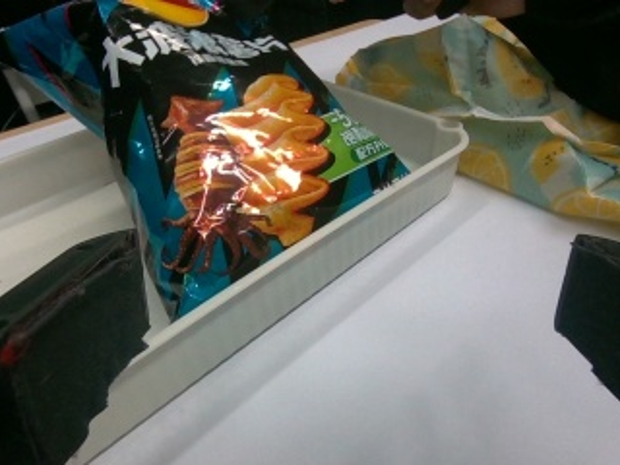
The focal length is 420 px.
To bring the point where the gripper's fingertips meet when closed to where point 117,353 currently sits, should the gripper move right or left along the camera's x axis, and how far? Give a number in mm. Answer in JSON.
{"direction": "left", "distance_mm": 45}

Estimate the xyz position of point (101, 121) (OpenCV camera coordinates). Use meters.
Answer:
(-0.112, -0.060, 0.225)

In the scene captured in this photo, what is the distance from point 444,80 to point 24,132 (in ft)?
1.30

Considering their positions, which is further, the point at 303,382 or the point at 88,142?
the point at 88,142

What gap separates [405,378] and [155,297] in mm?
130

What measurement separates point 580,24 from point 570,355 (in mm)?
195

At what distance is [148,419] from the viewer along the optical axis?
0.17 metres

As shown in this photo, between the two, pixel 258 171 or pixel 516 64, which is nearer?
pixel 258 171

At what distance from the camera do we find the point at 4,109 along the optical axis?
1.47m

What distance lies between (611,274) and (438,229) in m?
0.18

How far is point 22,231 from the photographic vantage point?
0.27 m

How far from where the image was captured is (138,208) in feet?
0.65

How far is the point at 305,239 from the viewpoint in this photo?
0.622 feet

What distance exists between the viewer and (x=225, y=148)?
20.3cm

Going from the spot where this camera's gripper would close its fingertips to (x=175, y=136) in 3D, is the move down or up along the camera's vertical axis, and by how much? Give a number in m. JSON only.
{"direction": "up", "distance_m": 0.053}

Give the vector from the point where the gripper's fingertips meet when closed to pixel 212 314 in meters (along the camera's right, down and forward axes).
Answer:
(-0.049, 0.025, 0.053)

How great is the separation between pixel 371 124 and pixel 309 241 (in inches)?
6.19

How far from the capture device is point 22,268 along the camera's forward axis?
0.797ft

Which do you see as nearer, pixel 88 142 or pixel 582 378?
pixel 582 378

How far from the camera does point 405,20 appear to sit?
0.63 m

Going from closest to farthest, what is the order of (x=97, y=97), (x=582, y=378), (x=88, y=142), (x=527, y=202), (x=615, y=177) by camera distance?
(x=582, y=378) < (x=97, y=97) < (x=615, y=177) < (x=527, y=202) < (x=88, y=142)

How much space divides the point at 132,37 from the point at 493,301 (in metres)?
0.22

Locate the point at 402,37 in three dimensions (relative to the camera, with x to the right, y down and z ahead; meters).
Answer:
(0.063, -0.133, 0.286)

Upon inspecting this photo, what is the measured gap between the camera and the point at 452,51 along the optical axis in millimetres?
261

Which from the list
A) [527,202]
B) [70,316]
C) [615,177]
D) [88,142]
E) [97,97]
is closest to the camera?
[70,316]

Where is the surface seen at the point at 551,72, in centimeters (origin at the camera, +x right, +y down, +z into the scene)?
(15.4, -10.2, 26.7)

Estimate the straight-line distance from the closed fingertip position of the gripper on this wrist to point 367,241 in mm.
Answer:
117
